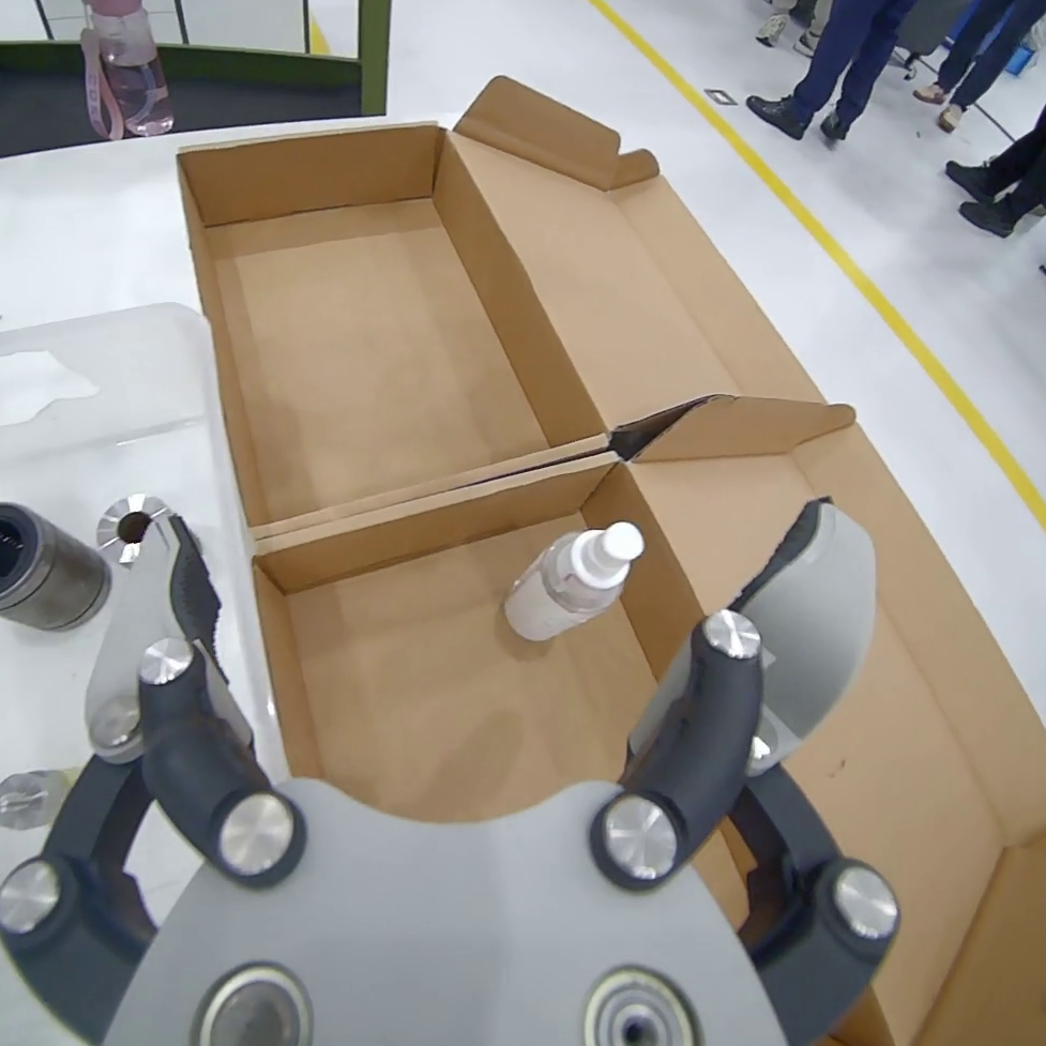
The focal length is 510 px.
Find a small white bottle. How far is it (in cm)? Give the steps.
Pixel: (570, 586)
Opposite edges: (546, 548), (604, 612)
Apparent size = sqrt((604 - 546)^2 + (612 - 548)^2) = 86 px
True size ≈ 4.0 cm
Depth = focal length * true size / apparent size = 510 * 4.0 / 86 = 23.7 cm
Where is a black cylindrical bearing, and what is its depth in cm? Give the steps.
Pixel: (20, 571)
Opposite edges: (8, 619), (42, 517)
Apparent size = sqrt((42 - 8)^2 + (619 - 517)^2) = 108 px
True size ≈ 5.3 cm
Depth = focal length * true size / apparent size = 510 * 5.3 / 108 = 25.0 cm
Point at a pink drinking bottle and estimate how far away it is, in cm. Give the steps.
Pixel: (119, 59)
Opposite edges: (83, 54), (154, 41)
Apparent size = sqrt((154 - 83)^2 + (54 - 41)^2) = 72 px
True size ≈ 9.7 cm
Depth = focal length * true size / apparent size = 510 * 9.7 / 72 = 68.7 cm
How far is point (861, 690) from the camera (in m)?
0.303
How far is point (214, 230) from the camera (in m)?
0.427
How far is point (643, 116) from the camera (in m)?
1.755
